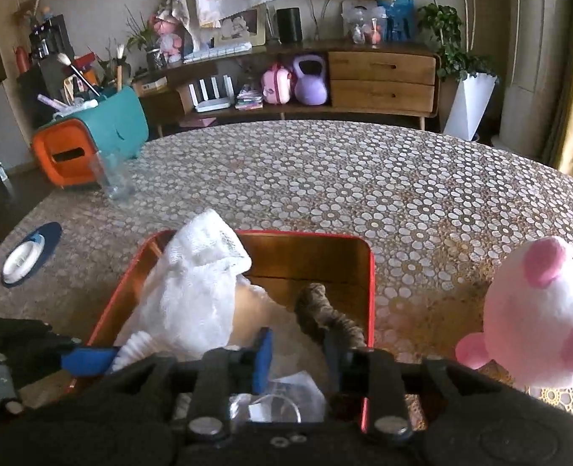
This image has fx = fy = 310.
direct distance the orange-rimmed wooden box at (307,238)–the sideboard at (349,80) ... 137.3cm.
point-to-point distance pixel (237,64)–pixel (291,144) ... 141.2cm.
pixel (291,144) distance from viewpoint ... 48.6cm.
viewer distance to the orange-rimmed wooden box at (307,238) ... 22.7cm.
